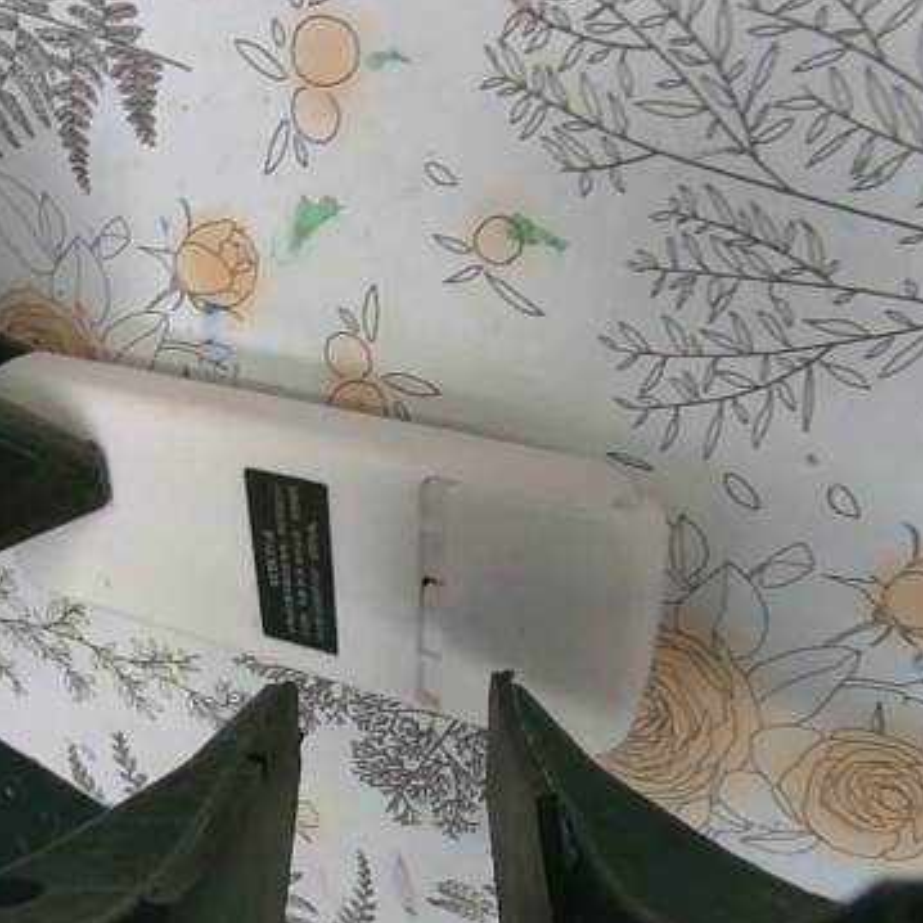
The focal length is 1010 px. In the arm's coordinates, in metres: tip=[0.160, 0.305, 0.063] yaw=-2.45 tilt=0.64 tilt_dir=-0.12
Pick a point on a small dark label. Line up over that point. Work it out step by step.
Small dark label: pixel (284, 502)
Where the gripper would land: (478, 621)
Offset right in the picture ≈ -0.037 m
Offset up in the picture ≈ 0.016 m
Picture right, in the arm's axes = (cos(yaw), sin(yaw)) = (cos(-2.45), sin(-2.45)) = (-0.770, -0.638)
Picture up, in the arm's axes = (-sin(yaw), cos(yaw)) = (0.638, -0.770)
Move = offset right × picture right + offset up × picture up = -0.037 × (-0.770, -0.638) + 0.016 × (0.638, -0.770) = (0.039, 0.011) m
Goal = tip + move = (0.160, 0.305) + (0.039, 0.011) = (0.199, 0.316) m
Length of the move = √(0.039² + 0.011²) = 0.041 m
Lined up before moving (within 0.02 m)? 0.041 ≥ 0.02, so no
